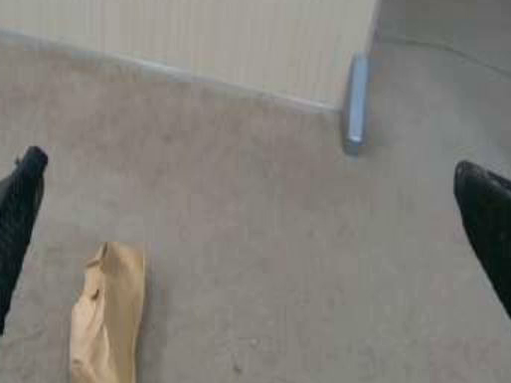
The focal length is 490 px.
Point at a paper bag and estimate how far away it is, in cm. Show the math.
Location: (107, 337)
Edge pixels: (69, 339), (139, 345)
Apparent size = sqrt((139 - 69)^2 + (345 - 339)^2) = 70 px
True size: about 7.7 cm
Depth = focal length * true size / apparent size = 490 * 7.7 / 70 = 53.9 cm
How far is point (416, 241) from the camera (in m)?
0.830
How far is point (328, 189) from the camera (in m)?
0.891
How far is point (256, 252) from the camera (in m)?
0.741
